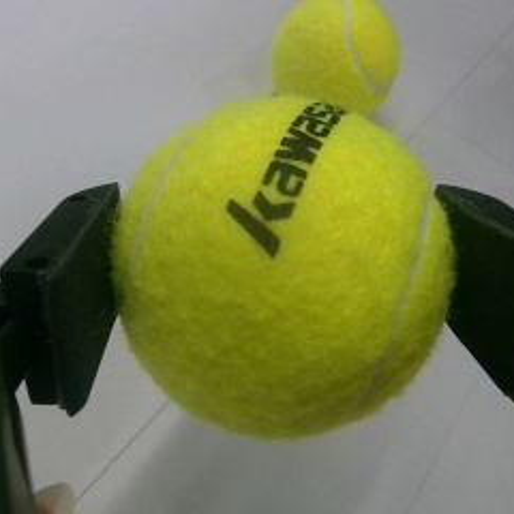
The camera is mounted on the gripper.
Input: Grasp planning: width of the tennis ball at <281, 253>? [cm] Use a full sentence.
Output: The span of the tennis ball at <281, 253> from edge to edge is 6.6 cm.
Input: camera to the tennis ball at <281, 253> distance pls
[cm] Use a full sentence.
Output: The tennis ball at <281, 253> is at a depth of 7.8 cm.
